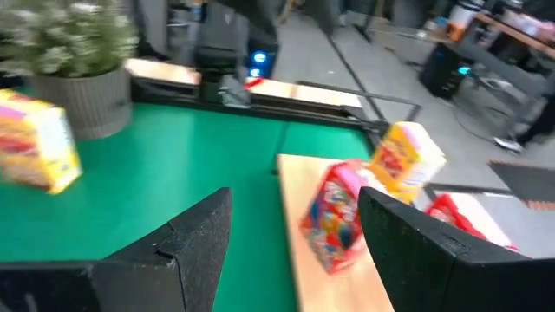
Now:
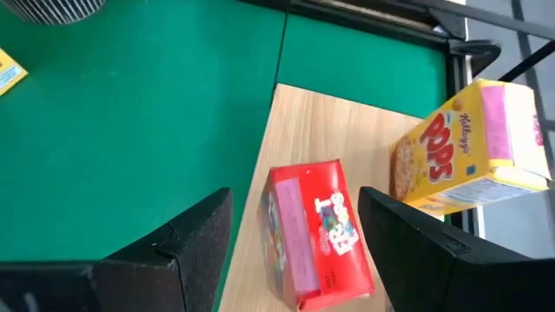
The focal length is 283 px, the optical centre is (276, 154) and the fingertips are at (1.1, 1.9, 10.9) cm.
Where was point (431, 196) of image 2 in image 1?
[397, 187]
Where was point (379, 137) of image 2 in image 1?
[354, 172]
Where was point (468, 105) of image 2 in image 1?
[396, 136]
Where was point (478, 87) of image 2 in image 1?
[398, 127]
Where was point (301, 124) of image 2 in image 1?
[303, 179]
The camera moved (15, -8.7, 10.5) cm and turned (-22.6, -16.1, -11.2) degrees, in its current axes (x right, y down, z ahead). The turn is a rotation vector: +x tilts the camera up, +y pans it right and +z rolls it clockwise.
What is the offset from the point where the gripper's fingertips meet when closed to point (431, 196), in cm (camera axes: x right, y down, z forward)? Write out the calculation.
Match in image 1: (397, 187)
Lens distortion: small
Without the rotation = (397, 187) rotated by (22.6, 16.1, 11.2) degrees = (511, 106)
Parallax in y = 106 - 196 = -90 px
Pixels from centre = 106 - 154 = -48 px
Depth = (focal length × move down - pixels from centre × move ahead) / parallax = (283 × (-8.7) - (-48) × 10.5) / (-90) = (-2462.1 - (-504)) / (-90) = -1958.1 / (-90) = 21.8 cm
Right of the camera ≈ 12.1 cm
Down from the camera ≈ 3.2 cm
From the fingertips = (right, down, depth) - fingertips = (12.1, 3.2, 21.8) - (1.1, 1.9, 10.9) = (11.0, 1.3, 10.9) cm
Is that point where the fingertips would close? no
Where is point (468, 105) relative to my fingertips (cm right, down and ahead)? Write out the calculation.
Match in image 1: (396, 136)
Lens distortion: small
Without the rotation = (396, 136) rotated by (22.6, 16.1, 11.2) degrees = (541, 41)
Parallax in x = 541 - 468 = 73 px
Pixels from centre = 541 - 276 = 265 px
Depth = (focal length × move right - pixels from centre × move ahead) / parallax = (283 × 15 - 265 × 10.5) / 73 = (4245 - 2782.5) / 73 = 1462.5 / 73 = 20.0 cm
Right of the camera ≈ 13.8 cm
Down from the camera ≈ -3.5 cm
From the fingertips = (right, down, depth) - fingertips = (13.8, -3.5, 20.0) - (1.1, 1.9, 10.9) = (12.7, -5.4, 9.1) cm
Is that point where the fingertips would close? no
